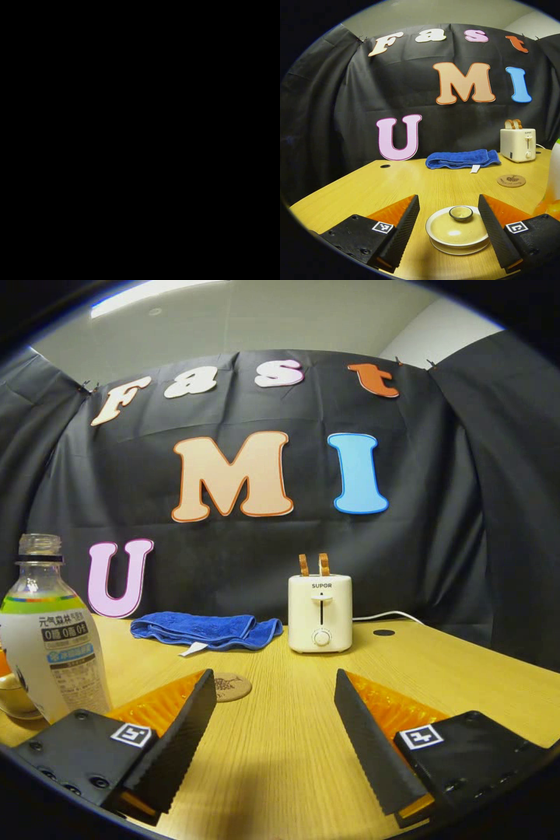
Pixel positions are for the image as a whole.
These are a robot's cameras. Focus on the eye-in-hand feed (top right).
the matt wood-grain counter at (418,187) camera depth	0.342 metres.
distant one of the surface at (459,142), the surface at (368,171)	The surface at (459,142).
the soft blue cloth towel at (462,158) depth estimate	0.517 metres.
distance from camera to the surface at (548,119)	0.416 metres.
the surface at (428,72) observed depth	0.648 metres.
